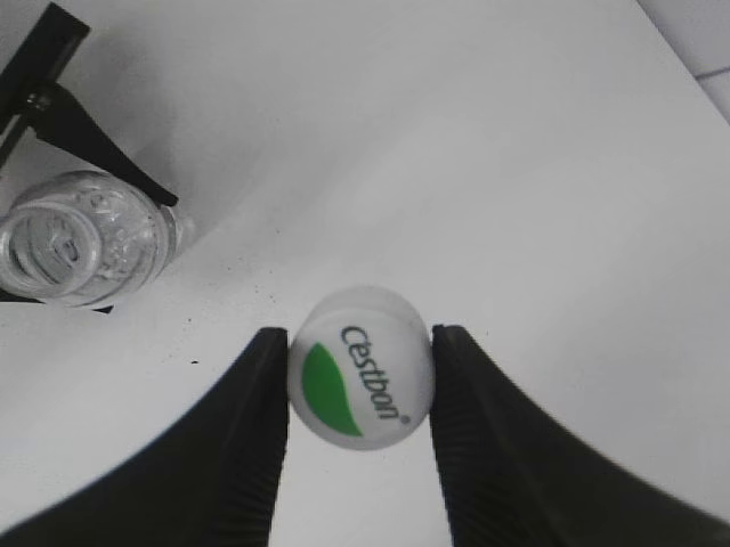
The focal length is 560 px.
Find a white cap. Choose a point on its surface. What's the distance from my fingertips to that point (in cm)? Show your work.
Where the fingertips would meet: pixel (362, 370), depth ≈ 12.1 cm
White cap: pixel (361, 361), depth ≈ 11.0 cm
Ahead = object depth - fingertip depth = 11.0 - 12.1 = -1.1 cm
Right of the fingertips ≈ 0.0 cm
Down from the fingertips ≈ -0.4 cm
Total distance = √(ahead² + right² + down²) = √((-1.1)² + 0.0² + (-0.4)²) = 1.2 cm
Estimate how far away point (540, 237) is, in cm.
39.0
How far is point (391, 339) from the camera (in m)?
0.109
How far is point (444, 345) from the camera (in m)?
0.106
